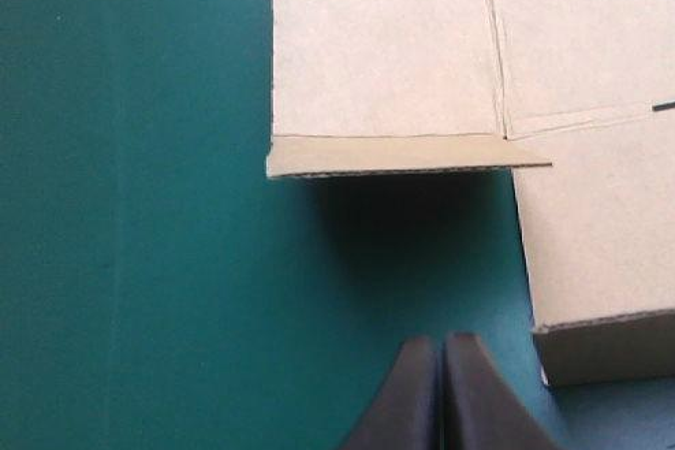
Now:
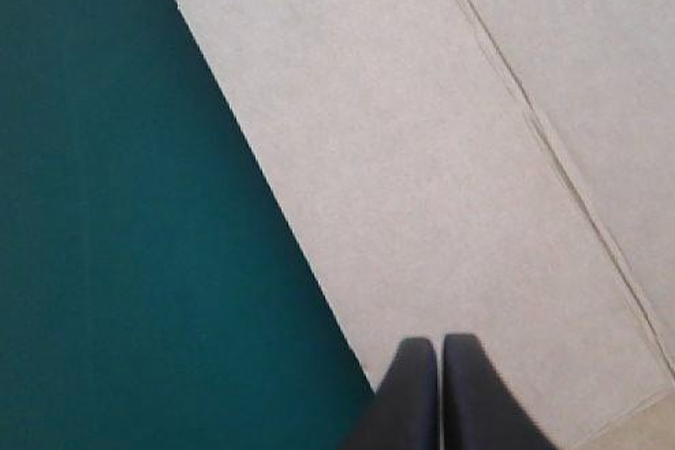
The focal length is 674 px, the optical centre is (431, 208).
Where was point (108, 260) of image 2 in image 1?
[135, 280]
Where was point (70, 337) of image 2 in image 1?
[89, 357]
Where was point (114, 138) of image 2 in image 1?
[152, 172]
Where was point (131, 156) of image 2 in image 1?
[167, 186]
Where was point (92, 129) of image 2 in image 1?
[132, 166]
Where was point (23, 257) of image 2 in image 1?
[53, 285]
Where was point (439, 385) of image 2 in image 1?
on the gripper
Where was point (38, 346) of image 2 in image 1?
[56, 370]
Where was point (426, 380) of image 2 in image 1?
on the gripper
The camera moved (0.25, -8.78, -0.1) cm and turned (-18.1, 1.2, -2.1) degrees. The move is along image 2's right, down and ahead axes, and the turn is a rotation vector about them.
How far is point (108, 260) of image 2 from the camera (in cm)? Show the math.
In image 1: (135, 280)
Lens distortion: small
With the camera's turn undone = (135, 280) rotated by (18.1, -1.2, 2.1) degrees = (113, 53)
Parallax in y = 53 - 260 = -207 px
Pixels from centre = 53 - 208 = -155 px
Depth = (focal length × move down - pixels from centre × move ahead) / parallax = (674 × (-8.78) - (-155) × (-0.1)) / (-207) = (-5917.72 - 15.5) / (-207) = -5933.22 / (-207) = 28.7 cm
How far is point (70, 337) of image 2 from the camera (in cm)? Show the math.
In image 1: (89, 357)
Lens distortion: small
With the camera's turn undone = (89, 357) rotated by (18.1, -1.2, 2.1) degrees = (75, 129)
Parallax in y = 129 - 337 = -208 px
Pixels from centre = 129 - 208 = -79 px
Depth = (focal length × move down - pixels from centre × move ahead) / parallax = (674 × (-8.78) - (-79) × (-0.1)) / (-208) = (-5917.72 - 7.9) / (-208) = -5925.62 / (-208) = 28.5 cm
